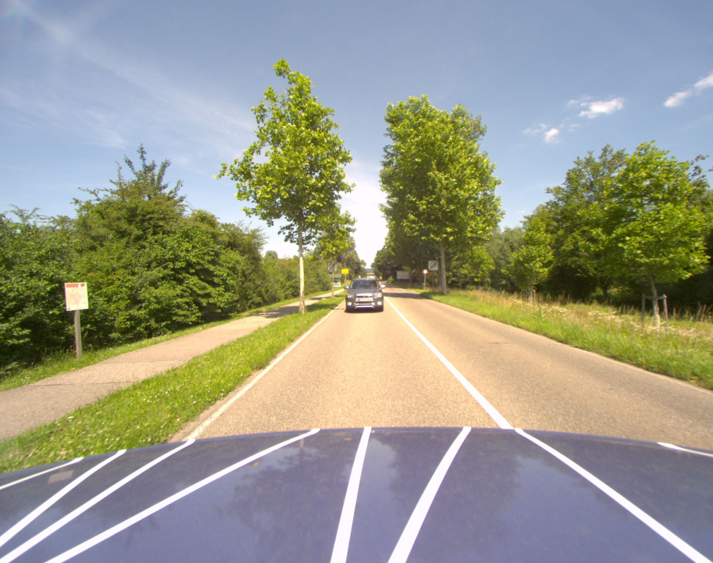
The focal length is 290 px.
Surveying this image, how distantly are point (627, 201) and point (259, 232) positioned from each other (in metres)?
18.8

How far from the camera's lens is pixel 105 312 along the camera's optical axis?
8.92 meters

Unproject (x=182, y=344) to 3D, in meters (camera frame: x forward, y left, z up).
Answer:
(8.94, 5.13, -1.87)

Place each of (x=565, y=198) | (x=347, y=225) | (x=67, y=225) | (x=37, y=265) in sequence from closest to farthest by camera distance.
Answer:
1. (x=37, y=265)
2. (x=67, y=225)
3. (x=347, y=225)
4. (x=565, y=198)

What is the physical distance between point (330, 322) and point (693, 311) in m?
24.4

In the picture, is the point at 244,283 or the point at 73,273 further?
the point at 244,283

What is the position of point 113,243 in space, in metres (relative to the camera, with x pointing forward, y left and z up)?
(11.13, 8.85, 1.38)

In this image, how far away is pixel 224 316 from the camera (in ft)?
44.2

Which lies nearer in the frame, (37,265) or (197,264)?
(37,265)

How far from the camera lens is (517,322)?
31.0 feet

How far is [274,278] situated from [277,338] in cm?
1923

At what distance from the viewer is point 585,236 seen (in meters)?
26.6

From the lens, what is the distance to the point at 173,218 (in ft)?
43.3

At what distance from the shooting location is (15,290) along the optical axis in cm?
649

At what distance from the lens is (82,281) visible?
8.96 metres

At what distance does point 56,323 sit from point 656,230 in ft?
58.7

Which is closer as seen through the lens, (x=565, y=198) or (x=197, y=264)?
(x=197, y=264)

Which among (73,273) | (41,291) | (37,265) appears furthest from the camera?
(73,273)

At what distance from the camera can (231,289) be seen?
1367 cm

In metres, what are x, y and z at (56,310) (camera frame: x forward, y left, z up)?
(7.27, 7.09, -0.69)

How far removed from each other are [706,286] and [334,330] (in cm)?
2310

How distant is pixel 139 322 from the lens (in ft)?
32.0

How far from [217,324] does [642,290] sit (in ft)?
94.0
